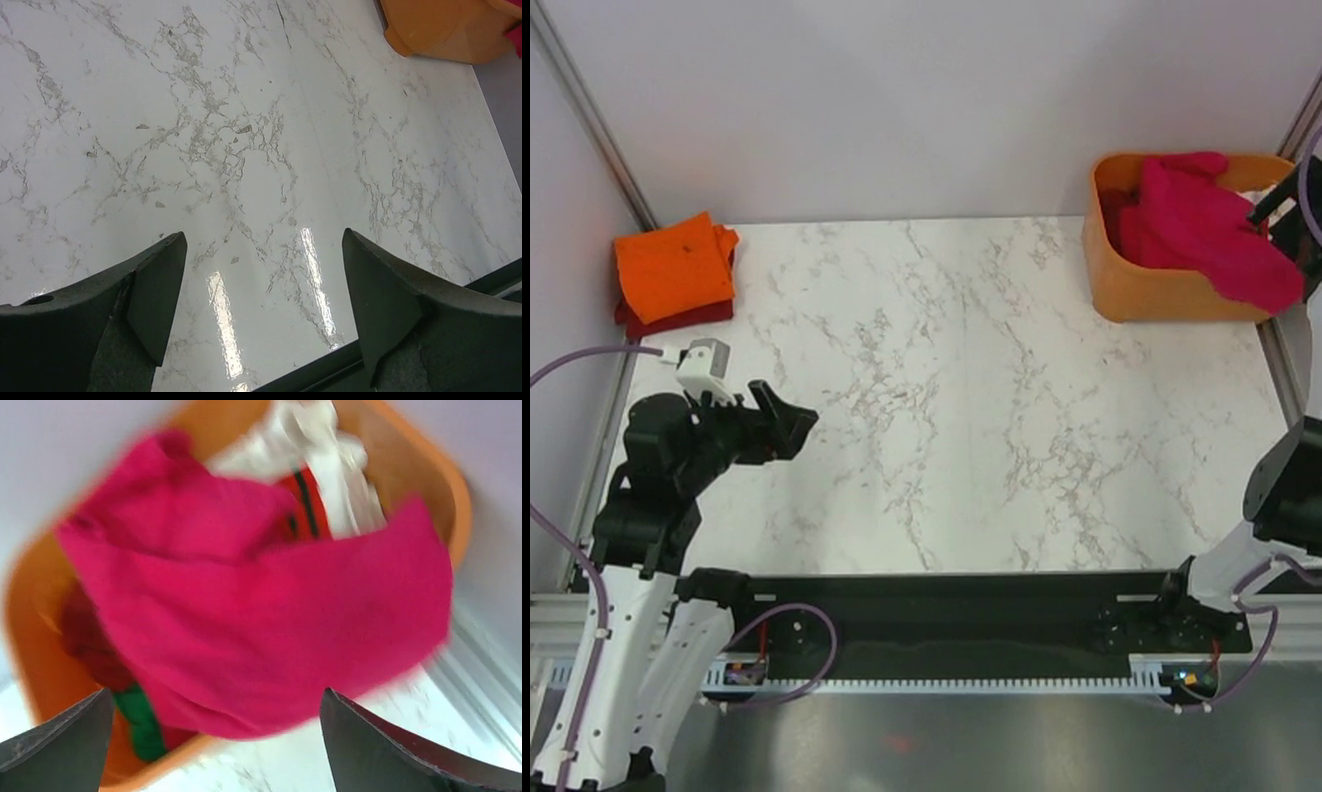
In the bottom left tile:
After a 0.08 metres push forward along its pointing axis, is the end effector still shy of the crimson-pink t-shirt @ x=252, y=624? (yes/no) yes
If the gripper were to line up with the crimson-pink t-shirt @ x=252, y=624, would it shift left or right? right
